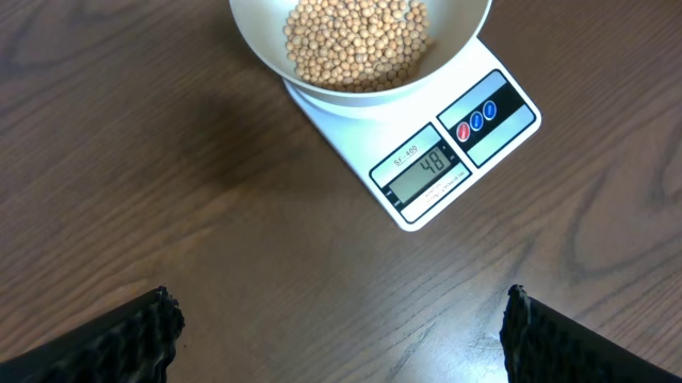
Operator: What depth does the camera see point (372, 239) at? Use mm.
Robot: 295 mm
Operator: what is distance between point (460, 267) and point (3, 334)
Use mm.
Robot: 399 mm
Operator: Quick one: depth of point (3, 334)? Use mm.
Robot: 300 mm
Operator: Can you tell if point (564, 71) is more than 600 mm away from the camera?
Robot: nope
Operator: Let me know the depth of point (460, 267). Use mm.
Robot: 289 mm
